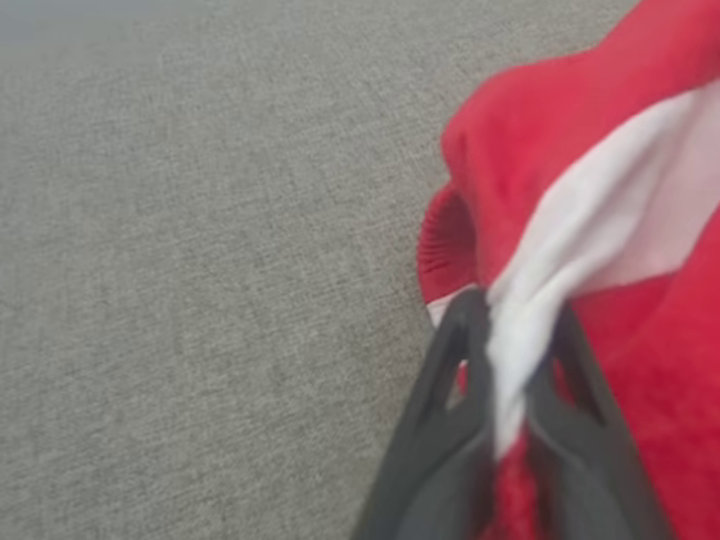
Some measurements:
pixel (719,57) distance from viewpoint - 0.144m
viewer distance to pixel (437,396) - 0.088m
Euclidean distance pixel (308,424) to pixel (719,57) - 0.115m
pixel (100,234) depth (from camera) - 0.218m
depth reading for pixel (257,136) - 0.241m
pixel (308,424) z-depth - 0.162m
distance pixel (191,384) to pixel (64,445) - 0.027m
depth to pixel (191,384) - 0.175m
